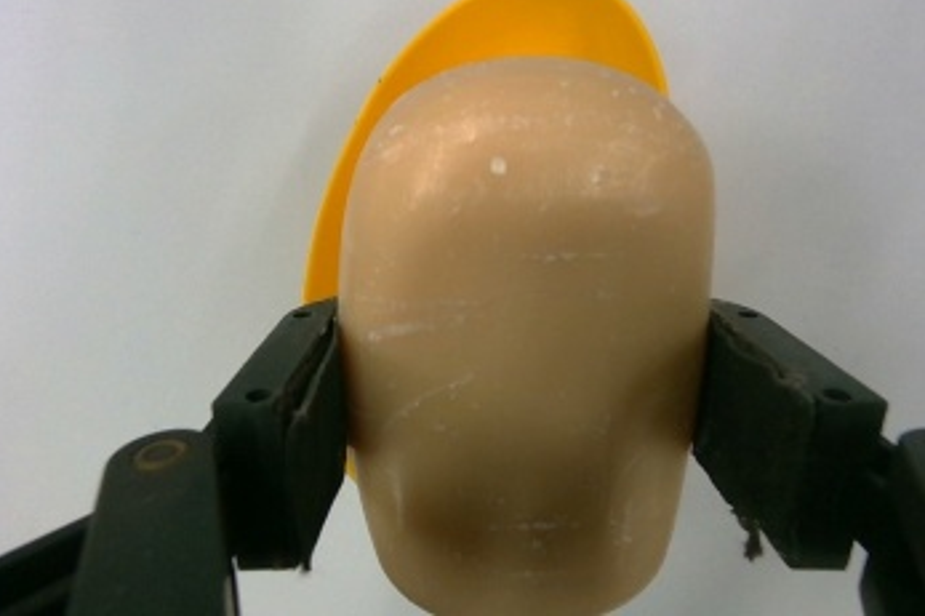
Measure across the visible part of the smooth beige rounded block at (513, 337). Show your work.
True size ≈ 5.5 cm
Edges: (345, 337), (705, 337)
Size in the image = 705 − 345 = 360 px
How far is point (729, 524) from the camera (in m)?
0.19
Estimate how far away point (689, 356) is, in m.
0.09
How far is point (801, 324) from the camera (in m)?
0.18
